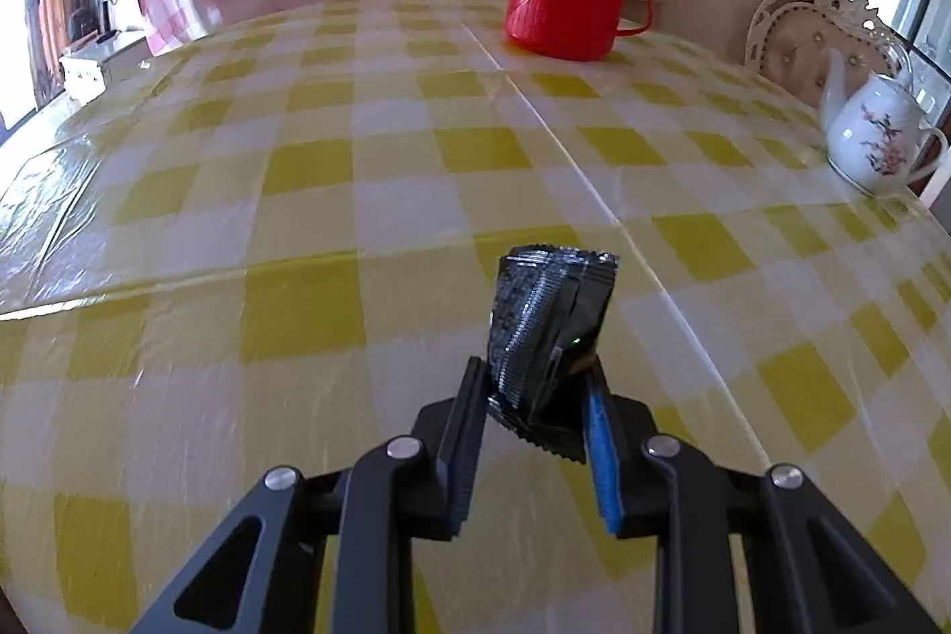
i need the depth for the white teapot seen at (874, 130)
Answer: 34.2cm
The red thermos jug seen at (565, 0) vs the black foil snack packet seen at (554, 294), which is nearer the lens?
Answer: the black foil snack packet
Please work out how wide the black foil snack packet seen at (554, 294) is.
Answer: 2.9cm
Figure out the length of the black foil snack packet seen at (554, 294).
Answer: 5.5cm
